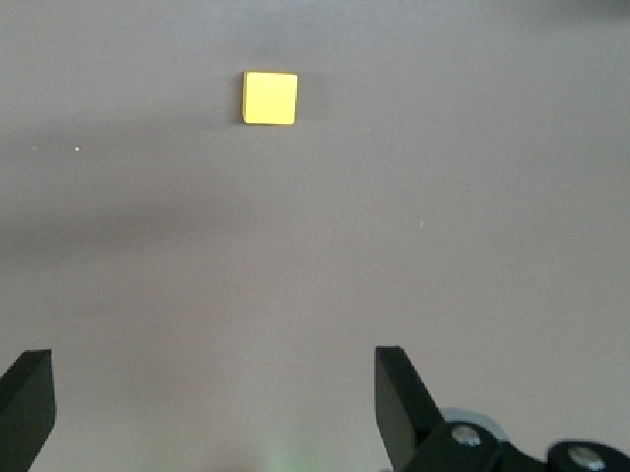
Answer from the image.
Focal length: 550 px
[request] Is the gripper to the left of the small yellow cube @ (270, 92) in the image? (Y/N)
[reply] Y
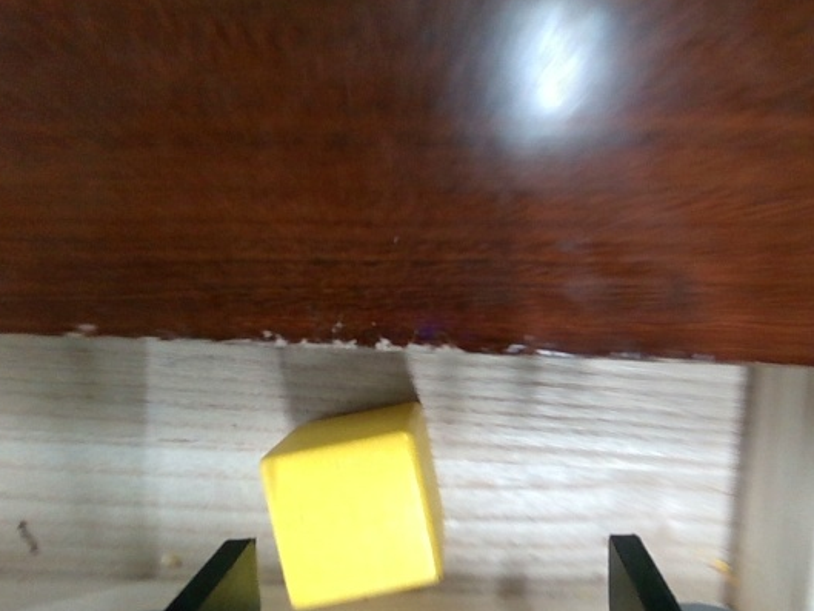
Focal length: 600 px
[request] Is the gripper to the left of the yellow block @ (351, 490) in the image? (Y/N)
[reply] N
